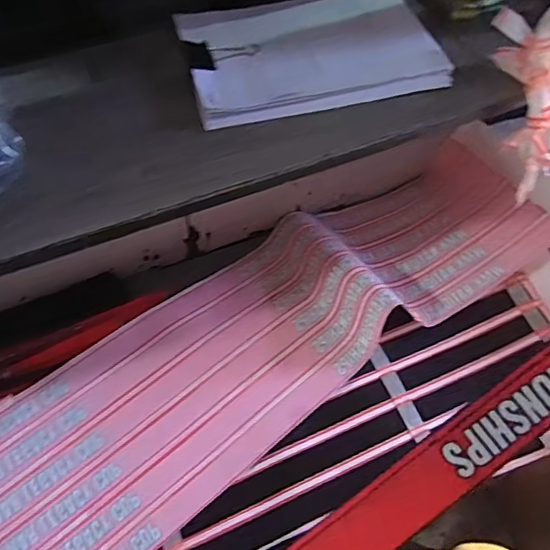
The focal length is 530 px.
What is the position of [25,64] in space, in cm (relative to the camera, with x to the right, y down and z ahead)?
(-24.8, -21.0, 52.1)

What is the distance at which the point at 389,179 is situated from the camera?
708 mm

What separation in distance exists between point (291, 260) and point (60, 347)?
0.975 ft

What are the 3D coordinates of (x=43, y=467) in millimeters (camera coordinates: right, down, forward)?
(-230, 190, 549)

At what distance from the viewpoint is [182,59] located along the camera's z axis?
455 millimetres

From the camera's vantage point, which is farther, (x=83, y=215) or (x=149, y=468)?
(x=149, y=468)

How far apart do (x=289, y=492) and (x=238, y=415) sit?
8.9cm

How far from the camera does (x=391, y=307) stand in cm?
55.4

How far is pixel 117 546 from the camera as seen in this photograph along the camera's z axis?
1.706ft

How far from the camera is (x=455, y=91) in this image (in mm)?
441

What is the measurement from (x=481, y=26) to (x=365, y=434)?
424 mm

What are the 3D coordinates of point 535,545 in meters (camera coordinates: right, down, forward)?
(0.592, 0.612, 1.228)

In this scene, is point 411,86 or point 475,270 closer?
point 411,86

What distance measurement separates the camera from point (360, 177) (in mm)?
705

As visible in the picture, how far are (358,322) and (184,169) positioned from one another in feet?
0.852

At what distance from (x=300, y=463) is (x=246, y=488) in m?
0.058

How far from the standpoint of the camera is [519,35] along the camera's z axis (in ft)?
1.432

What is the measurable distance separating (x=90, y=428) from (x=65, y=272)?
185mm

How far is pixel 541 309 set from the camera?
623 mm

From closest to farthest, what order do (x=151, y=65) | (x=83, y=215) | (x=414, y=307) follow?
1. (x=83, y=215)
2. (x=151, y=65)
3. (x=414, y=307)

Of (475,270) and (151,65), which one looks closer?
(151,65)

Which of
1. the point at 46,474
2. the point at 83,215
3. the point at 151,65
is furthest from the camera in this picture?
the point at 46,474

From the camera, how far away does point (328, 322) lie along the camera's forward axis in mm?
606
